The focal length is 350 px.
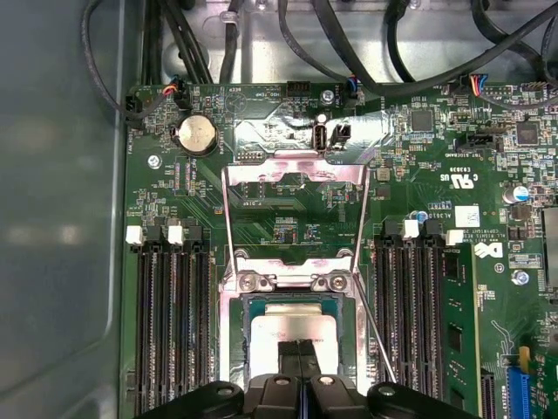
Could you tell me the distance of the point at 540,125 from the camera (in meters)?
0.189

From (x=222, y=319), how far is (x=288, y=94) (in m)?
0.125

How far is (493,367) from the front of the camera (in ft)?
0.584

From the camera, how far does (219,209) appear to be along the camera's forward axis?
0.609 ft

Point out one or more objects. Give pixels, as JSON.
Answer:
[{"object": "cpu cover", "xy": [296, 170]}]

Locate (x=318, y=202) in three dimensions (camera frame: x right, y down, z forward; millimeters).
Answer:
(22, -5, 186)

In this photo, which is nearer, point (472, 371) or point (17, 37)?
point (17, 37)

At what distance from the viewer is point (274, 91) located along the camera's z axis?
0.628 feet

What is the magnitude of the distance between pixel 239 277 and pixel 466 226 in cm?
12.3

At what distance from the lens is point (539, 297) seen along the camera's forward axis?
181mm

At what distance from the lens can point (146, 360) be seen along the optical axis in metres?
0.177

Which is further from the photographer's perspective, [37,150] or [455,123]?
[455,123]

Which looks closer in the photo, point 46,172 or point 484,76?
point 46,172

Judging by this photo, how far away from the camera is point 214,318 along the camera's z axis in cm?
17.9

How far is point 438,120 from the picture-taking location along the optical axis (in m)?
0.190

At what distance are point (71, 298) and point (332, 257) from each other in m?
0.121

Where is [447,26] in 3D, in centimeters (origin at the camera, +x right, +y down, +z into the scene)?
(10.4, -11.3, 20.8)

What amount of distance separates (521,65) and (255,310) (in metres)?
0.210
